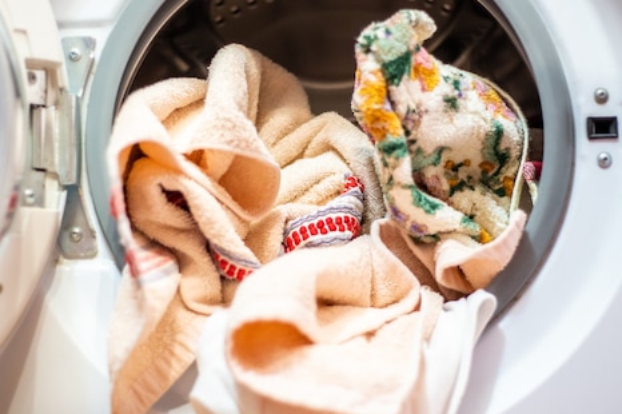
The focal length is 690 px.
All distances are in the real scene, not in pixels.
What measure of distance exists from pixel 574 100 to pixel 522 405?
265 mm

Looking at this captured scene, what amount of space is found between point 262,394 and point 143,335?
114 millimetres

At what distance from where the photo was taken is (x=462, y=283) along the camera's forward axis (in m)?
0.63

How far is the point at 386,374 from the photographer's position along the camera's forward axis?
50 cm

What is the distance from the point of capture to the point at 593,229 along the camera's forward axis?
598 millimetres

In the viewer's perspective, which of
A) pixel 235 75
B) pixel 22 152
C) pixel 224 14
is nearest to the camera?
pixel 22 152

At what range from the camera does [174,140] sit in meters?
0.63

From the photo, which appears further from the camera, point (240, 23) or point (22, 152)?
point (240, 23)

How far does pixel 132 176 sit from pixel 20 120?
99 mm

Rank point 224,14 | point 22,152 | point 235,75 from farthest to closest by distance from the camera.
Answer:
1. point 224,14
2. point 235,75
3. point 22,152

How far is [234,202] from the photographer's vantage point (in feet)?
2.03

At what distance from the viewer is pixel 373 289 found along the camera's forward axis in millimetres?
623

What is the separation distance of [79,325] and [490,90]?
448 mm

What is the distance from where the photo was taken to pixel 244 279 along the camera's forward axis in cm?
56

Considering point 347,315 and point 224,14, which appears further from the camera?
point 224,14

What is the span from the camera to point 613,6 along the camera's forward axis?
2.00 feet

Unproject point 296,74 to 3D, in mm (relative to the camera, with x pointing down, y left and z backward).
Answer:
(-177, 19, -920)

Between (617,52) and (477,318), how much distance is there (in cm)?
26

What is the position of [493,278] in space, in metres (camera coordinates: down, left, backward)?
(0.06, -0.16, -0.61)

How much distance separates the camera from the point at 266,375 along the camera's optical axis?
19.2 inches

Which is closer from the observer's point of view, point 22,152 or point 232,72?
point 22,152

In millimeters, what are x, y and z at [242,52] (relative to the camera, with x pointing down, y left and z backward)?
(-155, 69, -694)

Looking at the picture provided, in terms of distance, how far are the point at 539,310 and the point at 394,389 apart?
0.59 ft
